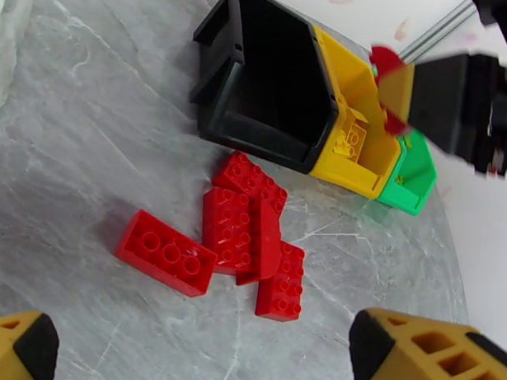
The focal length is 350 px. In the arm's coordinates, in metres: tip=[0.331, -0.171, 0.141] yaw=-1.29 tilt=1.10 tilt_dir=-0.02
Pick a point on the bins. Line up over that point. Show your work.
Bins: pixel (277, 111)
Going straight down, the gripper lands at: (98, 336)
Gap right in the picture ≈ 0.168 m
Gap up in the picture ≈ 0.239 m
Picture right, in the arm's axes = (cos(yaw), sin(yaw)) = (cos(-1.29), sin(-1.29)) = (0.277, -0.961)
Picture up, in the arm's axes = (-sin(yaw), cos(yaw)) = (0.961, 0.277)
Move = gap right * picture right + gap up * picture up = 0.168 * (0.277, -0.961) + 0.239 * (0.961, 0.277) = (0.276, -0.095) m
Goal = tip + move = (0.331, -0.171) + (0.276, -0.095) = (0.607, -0.266) m
Distance to move = sqrt(0.276^2 + (-0.095)^2) = 0.292 m
Lined up before moving (within 0.02 m)? 0.292 >= 0.02, so no
